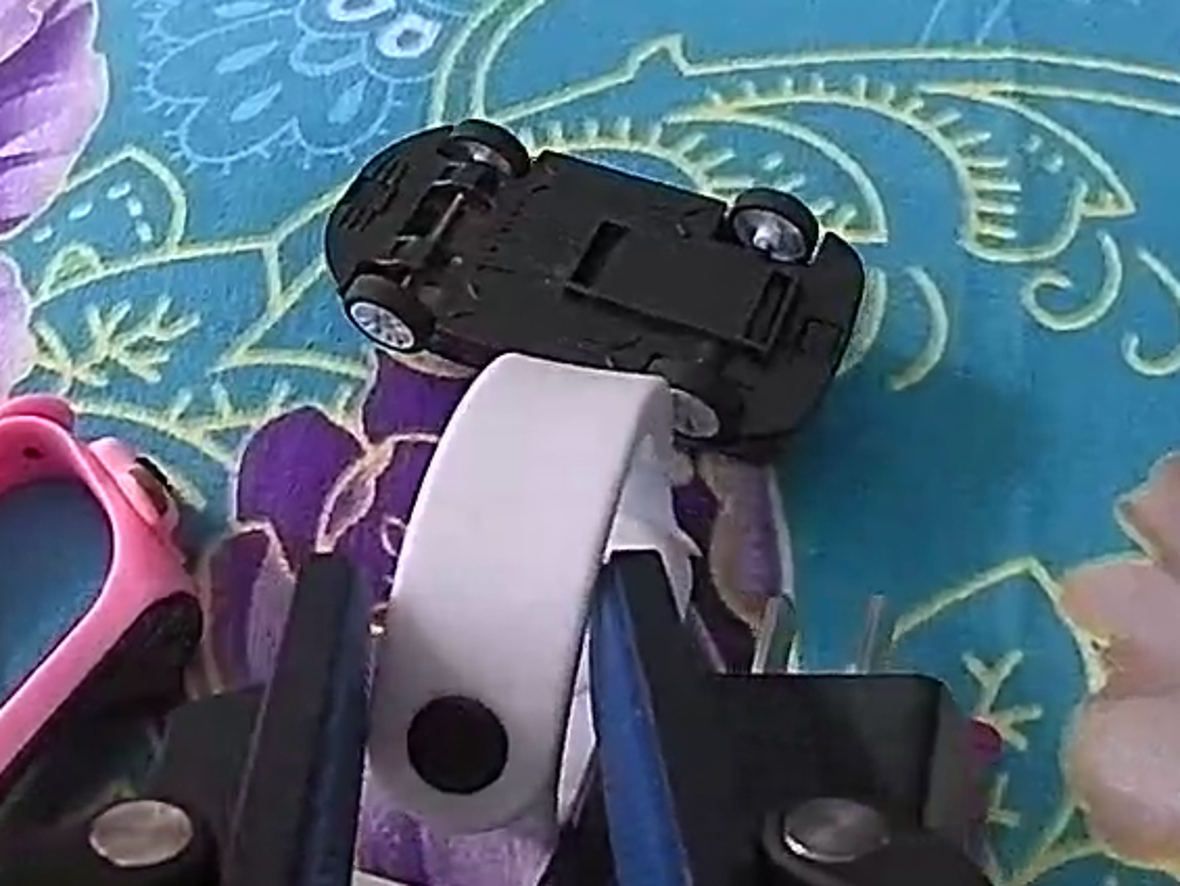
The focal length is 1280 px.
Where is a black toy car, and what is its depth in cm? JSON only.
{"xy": [475, 245], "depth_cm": 17.5}
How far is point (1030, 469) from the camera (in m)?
0.164
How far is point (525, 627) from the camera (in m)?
0.116
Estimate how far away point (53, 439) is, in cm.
17.1
